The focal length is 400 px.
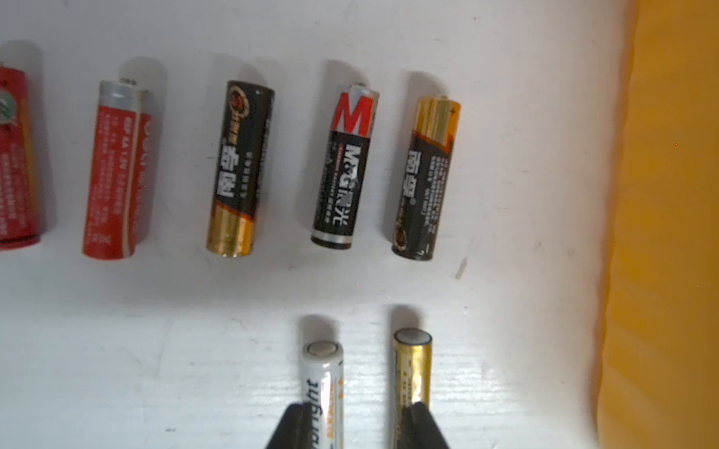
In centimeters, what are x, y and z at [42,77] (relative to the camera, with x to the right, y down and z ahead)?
(-9.5, -4.1, 11.6)

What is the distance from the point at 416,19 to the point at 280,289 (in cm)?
9.6

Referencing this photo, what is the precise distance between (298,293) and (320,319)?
0.01 meters

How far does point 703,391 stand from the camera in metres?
0.10

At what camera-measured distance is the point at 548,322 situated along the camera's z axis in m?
0.15

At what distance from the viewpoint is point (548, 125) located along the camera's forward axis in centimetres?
13.9

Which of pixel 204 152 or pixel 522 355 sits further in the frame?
pixel 522 355

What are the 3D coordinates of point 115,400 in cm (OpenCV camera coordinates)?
(-8.0, 5.4, 13.5)

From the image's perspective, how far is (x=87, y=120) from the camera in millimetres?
120

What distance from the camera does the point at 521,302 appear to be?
14.9 cm

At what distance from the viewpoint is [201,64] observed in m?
0.12

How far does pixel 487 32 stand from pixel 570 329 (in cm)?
10.7

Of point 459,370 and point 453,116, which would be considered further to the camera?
point 459,370

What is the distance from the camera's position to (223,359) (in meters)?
0.14

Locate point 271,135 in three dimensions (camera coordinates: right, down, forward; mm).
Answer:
(-29, -27, 128)

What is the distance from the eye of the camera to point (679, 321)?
110 millimetres

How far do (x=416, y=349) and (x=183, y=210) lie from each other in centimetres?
8.6

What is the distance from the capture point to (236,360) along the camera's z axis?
0.454 feet

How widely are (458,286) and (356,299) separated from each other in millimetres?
37

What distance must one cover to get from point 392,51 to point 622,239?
99mm
